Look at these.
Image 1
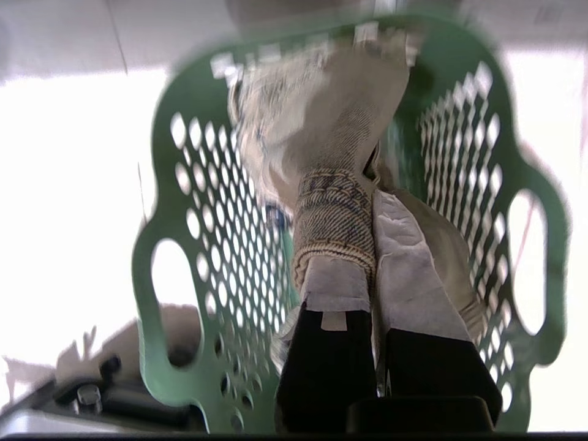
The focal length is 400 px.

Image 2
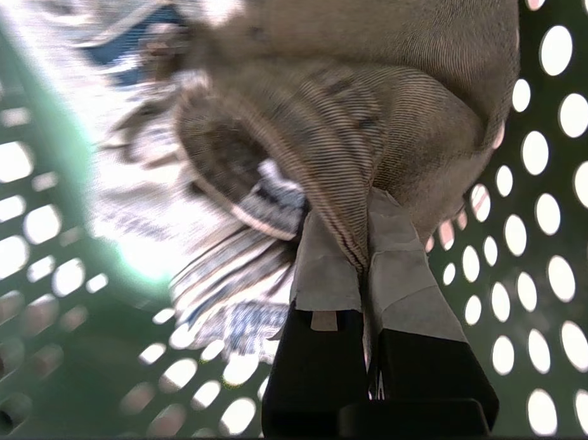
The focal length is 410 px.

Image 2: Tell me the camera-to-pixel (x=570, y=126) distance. About 13.5 cm.
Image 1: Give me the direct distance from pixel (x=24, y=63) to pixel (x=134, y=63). Just about 17.6 cm.
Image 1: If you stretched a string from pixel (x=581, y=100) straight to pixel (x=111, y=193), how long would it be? It comes to 71.5 cm.
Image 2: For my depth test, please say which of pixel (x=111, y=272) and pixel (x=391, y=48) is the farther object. Pixel (x=111, y=272) is the more distant one.
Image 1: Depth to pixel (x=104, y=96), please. Its depth is about 63.5 cm.
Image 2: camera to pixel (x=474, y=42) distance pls I'd say 15.1 cm.
